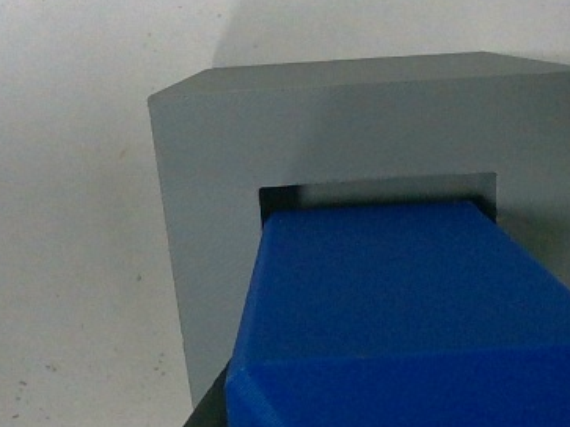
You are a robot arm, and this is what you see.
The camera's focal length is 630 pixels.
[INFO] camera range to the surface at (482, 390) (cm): 6.4
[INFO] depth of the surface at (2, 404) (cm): 22.3
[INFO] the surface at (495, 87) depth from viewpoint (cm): 12.2
